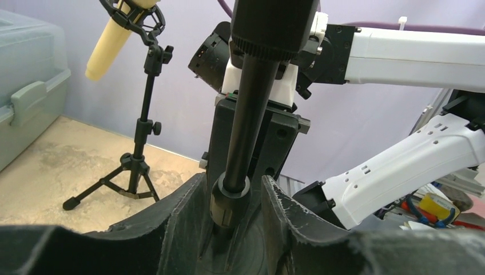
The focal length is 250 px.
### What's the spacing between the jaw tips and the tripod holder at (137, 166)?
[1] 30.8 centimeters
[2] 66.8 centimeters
1

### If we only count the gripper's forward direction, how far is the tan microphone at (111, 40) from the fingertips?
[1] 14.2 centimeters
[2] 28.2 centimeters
2

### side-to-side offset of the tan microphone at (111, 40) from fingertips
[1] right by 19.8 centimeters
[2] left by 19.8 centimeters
2

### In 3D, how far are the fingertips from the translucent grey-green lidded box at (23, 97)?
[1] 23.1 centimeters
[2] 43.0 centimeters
2

